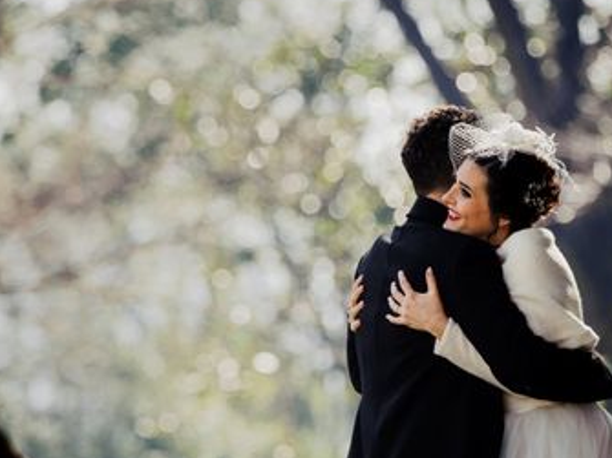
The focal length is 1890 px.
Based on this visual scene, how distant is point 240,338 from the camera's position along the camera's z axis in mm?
43478

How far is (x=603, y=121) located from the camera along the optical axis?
67.2ft

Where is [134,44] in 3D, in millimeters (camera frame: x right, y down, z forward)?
(-3297, -3543, 36290)

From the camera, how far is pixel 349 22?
1389 inches

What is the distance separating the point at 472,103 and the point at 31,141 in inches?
834

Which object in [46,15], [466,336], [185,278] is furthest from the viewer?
[185,278]

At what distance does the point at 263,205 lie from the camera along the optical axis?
34.7 metres

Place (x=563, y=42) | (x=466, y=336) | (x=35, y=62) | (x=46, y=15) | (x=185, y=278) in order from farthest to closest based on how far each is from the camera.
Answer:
(x=185, y=278) → (x=35, y=62) → (x=46, y=15) → (x=563, y=42) → (x=466, y=336)

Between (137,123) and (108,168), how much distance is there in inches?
139

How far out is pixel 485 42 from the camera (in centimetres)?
2579

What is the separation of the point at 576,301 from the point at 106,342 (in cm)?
4659

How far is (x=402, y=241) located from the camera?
5.86m

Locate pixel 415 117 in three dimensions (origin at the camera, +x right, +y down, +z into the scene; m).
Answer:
(0.35, -0.36, 6.10)

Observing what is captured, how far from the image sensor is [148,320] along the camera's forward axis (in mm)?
53789

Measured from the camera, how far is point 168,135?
1414 inches

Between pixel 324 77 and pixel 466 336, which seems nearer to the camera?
pixel 466 336

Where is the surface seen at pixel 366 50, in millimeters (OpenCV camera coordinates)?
(952, -2828, 29897)

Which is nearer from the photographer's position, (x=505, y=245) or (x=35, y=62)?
(x=505, y=245)

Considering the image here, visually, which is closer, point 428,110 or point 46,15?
point 428,110

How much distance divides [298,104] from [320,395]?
21191 mm

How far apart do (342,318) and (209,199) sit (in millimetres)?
3923

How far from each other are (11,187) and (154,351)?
1933cm

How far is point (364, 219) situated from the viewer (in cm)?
3314
